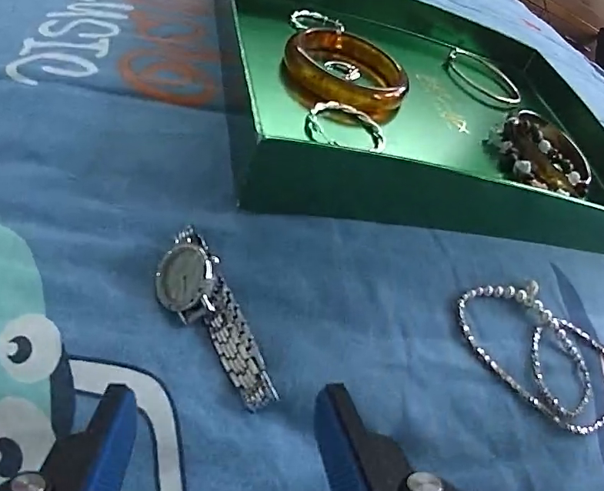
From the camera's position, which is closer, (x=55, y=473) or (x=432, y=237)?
(x=55, y=473)

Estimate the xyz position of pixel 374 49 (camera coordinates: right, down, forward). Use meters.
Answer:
(0.049, -0.123, 0.278)

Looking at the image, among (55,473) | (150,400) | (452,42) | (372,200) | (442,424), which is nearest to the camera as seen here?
(55,473)

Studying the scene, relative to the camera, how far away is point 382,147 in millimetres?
230

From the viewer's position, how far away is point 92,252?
0.153 metres

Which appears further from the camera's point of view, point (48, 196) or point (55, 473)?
point (48, 196)

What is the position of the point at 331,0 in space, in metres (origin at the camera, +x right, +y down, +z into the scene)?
(0.028, -0.186, 0.327)

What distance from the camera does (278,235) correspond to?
181mm

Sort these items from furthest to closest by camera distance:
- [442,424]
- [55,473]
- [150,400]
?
1. [442,424]
2. [150,400]
3. [55,473]

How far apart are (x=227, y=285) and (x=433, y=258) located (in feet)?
0.298

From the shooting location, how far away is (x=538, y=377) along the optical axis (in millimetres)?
178

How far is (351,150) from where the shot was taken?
16.7cm

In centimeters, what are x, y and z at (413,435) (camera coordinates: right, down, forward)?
(4.0, 6.4, 15.1)

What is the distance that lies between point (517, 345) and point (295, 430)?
10.6 centimetres

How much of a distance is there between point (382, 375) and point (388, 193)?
0.072 metres

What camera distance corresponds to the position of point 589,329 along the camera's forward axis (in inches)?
8.23

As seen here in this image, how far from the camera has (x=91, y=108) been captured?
192mm

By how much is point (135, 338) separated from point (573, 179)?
0.271 meters

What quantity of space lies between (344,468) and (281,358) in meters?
0.065

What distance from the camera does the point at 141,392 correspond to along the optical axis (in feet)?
0.434

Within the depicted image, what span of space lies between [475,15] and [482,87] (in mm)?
273

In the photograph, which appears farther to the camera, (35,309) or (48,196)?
(48,196)

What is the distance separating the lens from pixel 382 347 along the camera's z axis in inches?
6.57
